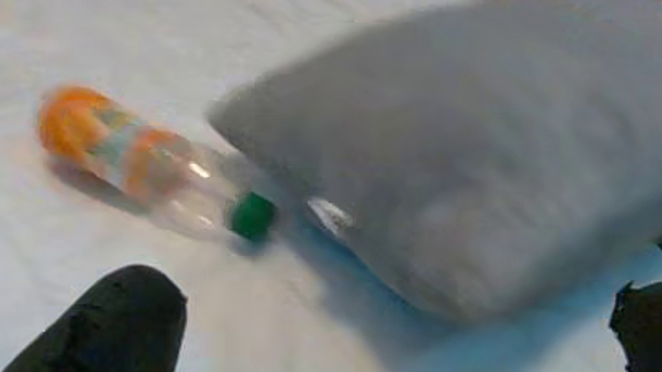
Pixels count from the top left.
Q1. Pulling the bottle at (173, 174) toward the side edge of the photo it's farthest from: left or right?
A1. right

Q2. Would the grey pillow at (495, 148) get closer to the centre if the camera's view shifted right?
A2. yes

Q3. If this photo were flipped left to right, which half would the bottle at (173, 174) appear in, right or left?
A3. right

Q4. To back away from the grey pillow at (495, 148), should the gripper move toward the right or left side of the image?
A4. left

